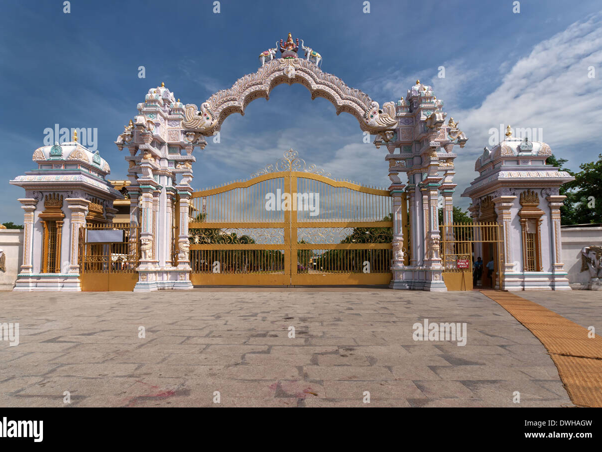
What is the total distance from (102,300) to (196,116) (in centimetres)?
672

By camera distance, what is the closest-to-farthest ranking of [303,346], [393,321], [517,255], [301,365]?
[301,365], [303,346], [393,321], [517,255]

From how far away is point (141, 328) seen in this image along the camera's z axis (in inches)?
200

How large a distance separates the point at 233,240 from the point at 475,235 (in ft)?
27.2

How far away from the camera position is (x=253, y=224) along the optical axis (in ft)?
37.1

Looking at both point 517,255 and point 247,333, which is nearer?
point 247,333

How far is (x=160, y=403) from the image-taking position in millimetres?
2481

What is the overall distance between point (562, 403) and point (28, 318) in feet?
23.9

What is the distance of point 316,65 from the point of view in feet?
39.2

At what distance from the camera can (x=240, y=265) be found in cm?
1148

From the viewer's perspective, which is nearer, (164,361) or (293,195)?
(164,361)

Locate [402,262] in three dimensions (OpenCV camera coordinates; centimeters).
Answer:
(318, 114, 1118)

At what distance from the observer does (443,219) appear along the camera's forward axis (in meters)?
11.3

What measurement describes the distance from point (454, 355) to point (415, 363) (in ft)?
1.99

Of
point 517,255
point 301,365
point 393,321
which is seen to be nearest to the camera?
point 301,365

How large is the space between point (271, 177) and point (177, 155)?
11.1ft

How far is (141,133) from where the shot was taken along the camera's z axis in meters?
10.9

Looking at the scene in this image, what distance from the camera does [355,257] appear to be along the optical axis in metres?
11.4

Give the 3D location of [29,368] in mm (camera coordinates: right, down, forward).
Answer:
(-2555, 1339, 3259)

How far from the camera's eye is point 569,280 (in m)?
11.1

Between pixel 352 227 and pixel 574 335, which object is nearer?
pixel 574 335

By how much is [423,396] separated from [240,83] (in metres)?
11.5

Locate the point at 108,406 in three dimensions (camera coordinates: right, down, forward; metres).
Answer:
(-1.36, 1.27, 2.45)
